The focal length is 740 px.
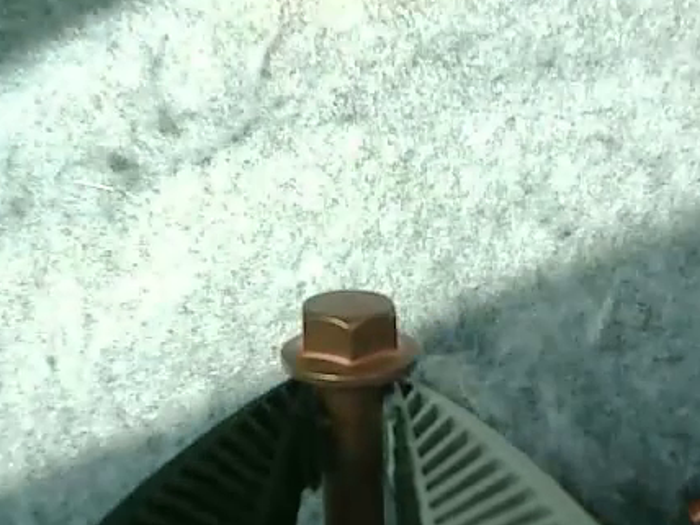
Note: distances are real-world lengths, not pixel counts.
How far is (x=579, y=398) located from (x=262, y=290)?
0.234ft

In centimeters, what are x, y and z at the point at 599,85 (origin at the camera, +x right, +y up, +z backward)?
(5.0, 3.5, -14.8)

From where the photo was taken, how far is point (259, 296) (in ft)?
0.524

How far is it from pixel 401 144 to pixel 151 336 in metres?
0.069

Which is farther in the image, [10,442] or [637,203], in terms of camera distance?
[10,442]

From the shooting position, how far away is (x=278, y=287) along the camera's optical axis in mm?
159

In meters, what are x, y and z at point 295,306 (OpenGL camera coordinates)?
(-0.012, -0.010, -0.159)

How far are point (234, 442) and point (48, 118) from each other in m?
0.092

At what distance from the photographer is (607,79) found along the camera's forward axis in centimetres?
14.7

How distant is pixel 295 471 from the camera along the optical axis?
109mm

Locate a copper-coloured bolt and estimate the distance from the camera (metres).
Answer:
(350, 341), 0.118 metres

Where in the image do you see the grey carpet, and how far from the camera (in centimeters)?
(180, 130), 15.8 centimeters

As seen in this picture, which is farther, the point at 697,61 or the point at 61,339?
the point at 61,339

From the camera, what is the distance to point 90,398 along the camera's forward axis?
0.166m

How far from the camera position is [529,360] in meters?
0.154

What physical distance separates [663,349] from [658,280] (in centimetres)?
1.4

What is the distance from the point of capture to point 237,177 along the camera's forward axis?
0.519ft

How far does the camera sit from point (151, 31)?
157mm
